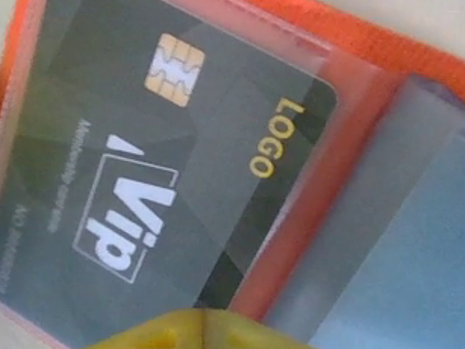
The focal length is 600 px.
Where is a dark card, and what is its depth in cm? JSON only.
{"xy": [164, 141], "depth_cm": 11.1}
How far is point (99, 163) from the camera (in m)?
0.12
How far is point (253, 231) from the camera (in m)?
0.11
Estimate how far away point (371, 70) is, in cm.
9.5
